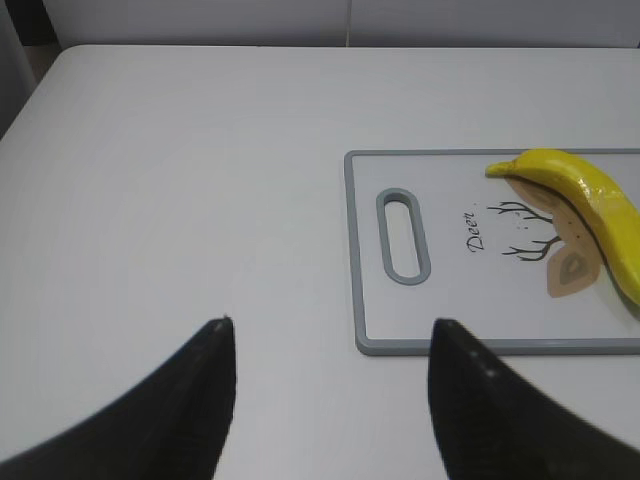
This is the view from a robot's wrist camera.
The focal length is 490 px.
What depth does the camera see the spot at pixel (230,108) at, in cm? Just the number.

57.9

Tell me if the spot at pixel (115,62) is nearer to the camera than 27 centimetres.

no

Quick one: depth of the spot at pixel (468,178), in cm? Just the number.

49.0

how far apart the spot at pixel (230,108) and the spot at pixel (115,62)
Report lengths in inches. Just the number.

7.7

